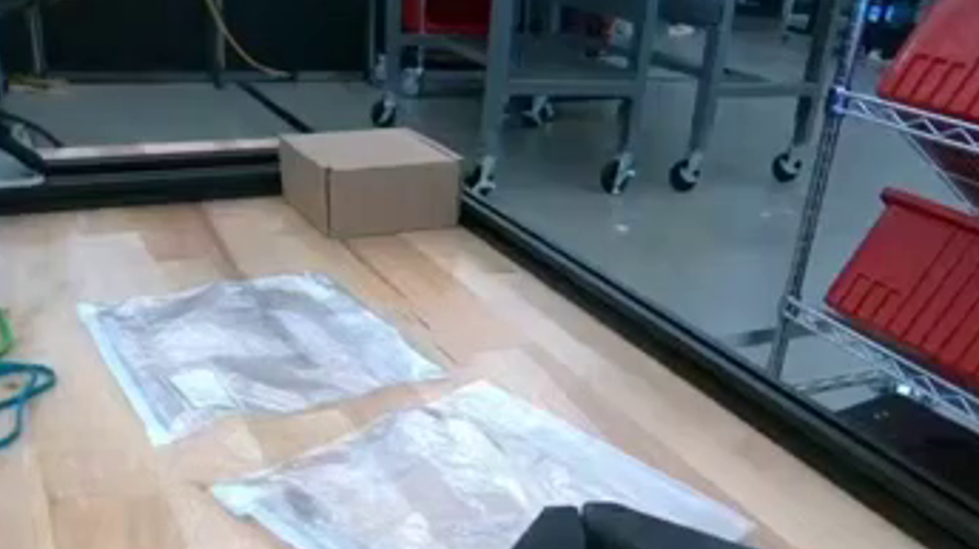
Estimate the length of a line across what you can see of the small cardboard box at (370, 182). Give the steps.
Real size ≈ 13.5 cm
Endpoints: (284, 188), (460, 176)
Size in pixels = √((460 − 284)² + (188 − 176)²) = 176 px
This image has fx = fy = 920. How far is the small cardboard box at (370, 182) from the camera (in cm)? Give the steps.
Distance = focal length × real size / size in pixels = 920 × 13.5 / 176 = 70.6 cm
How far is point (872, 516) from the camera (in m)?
0.40
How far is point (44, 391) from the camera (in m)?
0.44
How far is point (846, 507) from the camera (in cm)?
40.3
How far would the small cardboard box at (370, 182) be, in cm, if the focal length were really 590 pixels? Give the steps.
Distance = focal length × real size / size in pixels = 590 × 13.5 / 176 = 45.3 cm
